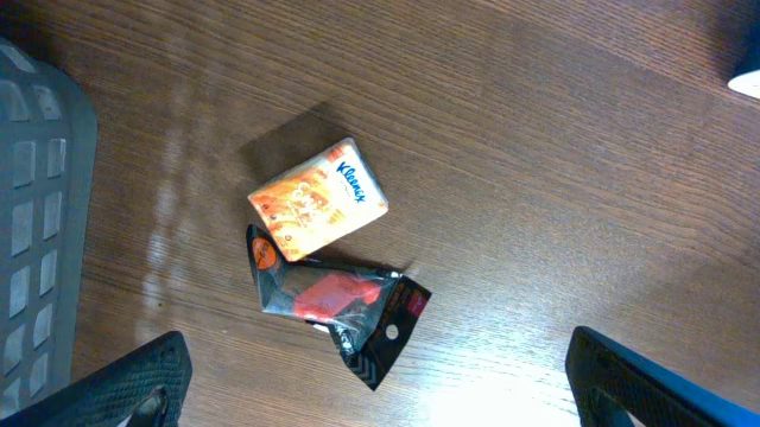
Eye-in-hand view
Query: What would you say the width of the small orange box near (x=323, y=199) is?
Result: 5.3 cm
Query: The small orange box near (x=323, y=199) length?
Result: 7.5 cm
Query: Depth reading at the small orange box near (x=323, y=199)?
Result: 24.1 cm
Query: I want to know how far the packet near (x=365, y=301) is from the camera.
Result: 27.0 cm
